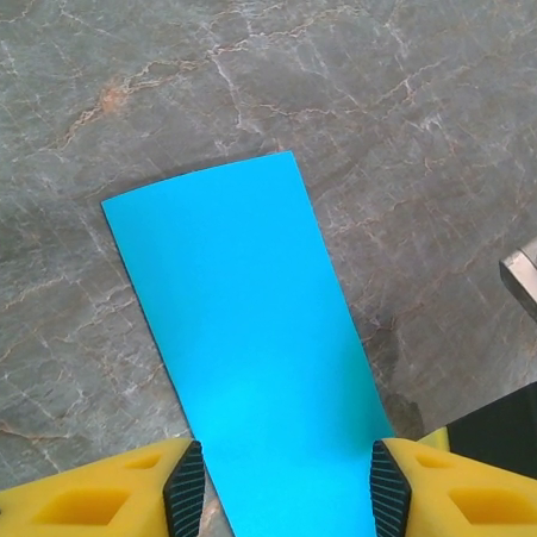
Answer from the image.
What is the forward (approach-axis) distance from the jaw tips to the blue paper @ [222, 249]?
(a) 11 inches
(b) 2 inches
(c) 5 inches
=> (c) 5 inches
to reach the blue paper do the jaws go right?
(a) Yes
(b) No
=> (b) No
